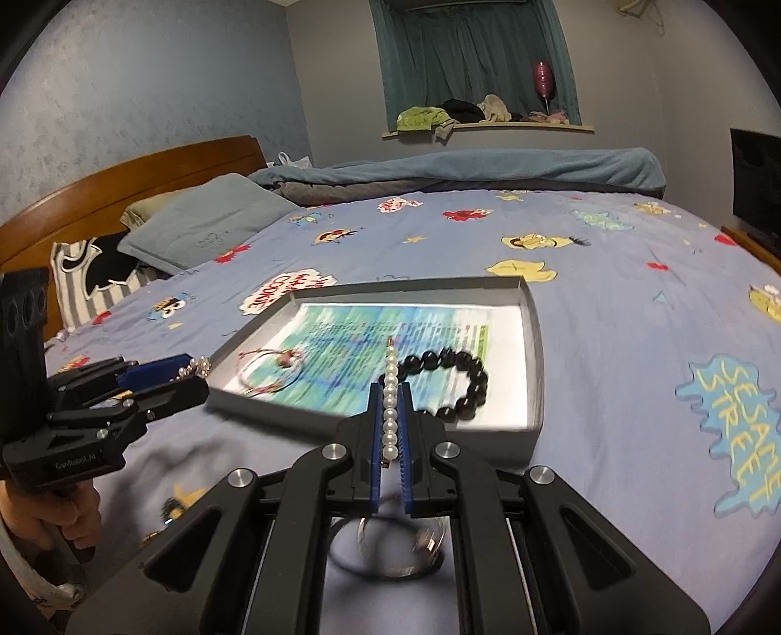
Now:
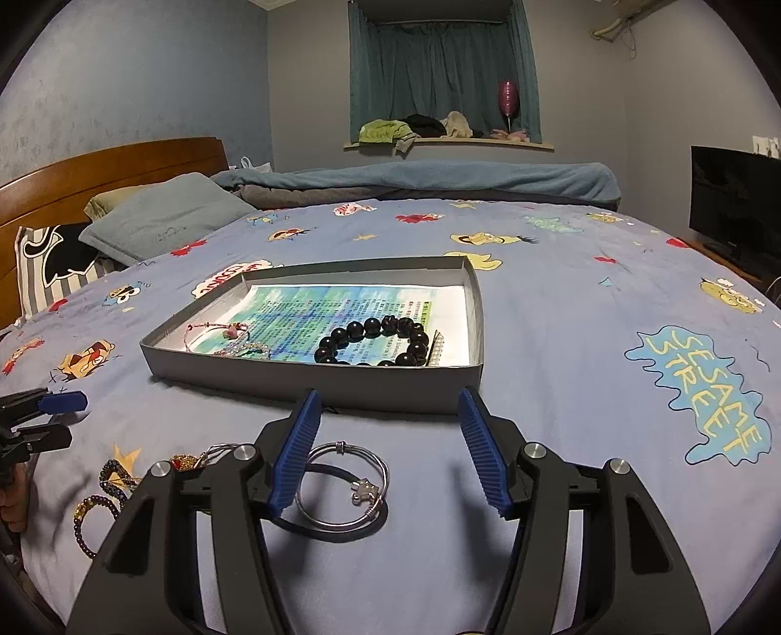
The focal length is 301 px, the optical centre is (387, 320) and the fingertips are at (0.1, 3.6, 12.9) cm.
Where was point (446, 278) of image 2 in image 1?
[503, 297]
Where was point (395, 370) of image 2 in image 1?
[456, 432]
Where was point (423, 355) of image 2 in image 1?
[483, 396]
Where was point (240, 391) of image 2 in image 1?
[298, 429]
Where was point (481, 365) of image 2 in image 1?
[540, 423]
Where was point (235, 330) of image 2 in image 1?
[288, 357]
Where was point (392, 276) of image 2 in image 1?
[447, 296]
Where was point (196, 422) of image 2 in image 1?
[256, 462]
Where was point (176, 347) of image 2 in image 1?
[229, 377]
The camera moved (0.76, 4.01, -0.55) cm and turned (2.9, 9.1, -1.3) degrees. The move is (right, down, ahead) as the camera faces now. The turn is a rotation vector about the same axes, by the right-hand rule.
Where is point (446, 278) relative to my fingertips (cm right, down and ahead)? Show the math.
Same point in image 1: (503, 297)
Lens distortion: small
Corrected for the turn = (503, 297) rotated by (-2.9, -9.1, 1.3) degrees = (451, 315)
Shift in y = 315 − 278 = 37 px
Pixels from centre = 315 − 320 = -5 px
Depth = (focal length × move down − pixels from centre × move ahead) ÷ shift = (301 × 4.01 − (-5) × (-0.55)) ÷ 37 = (1207.01 − 2.75) ÷ 37 = 1204.26 ÷ 37 = 32.5 cm
Right of the camera ≈ 6.6 cm
Down from the camera ≈ -4.7 cm
Offset = (right, down, depth) − fingertips = (6.6, -4.7, 32.5) − (0.1, 3.6, 12.9) = (6.5, -8.3, 19.6) cm
Would the fingertips close on that exact spot? no
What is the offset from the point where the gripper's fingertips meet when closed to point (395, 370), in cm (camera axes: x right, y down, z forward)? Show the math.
Same point in image 1: (456, 432)
Lens distortion: too large to triangulate
Estimated depth ≈ 15.3 cm
Right of the camera = (x − centre x) × depth ÷ focal length = (395 − 387) × 15.3 ÷ 301 = 0.4 cm
Down from the camera = (y − centre y) × depth ÷ focal length = (370 − 320) × 15.3 ÷ 301 = 2.5 cm
Offset = (right, down, depth) − fingertips = (0.4, 2.5, 15.3) − (0.1, 3.6, 12.9) = (0.3, -1.1, 2.4) cm
Would the fingertips close on that exact spot? no
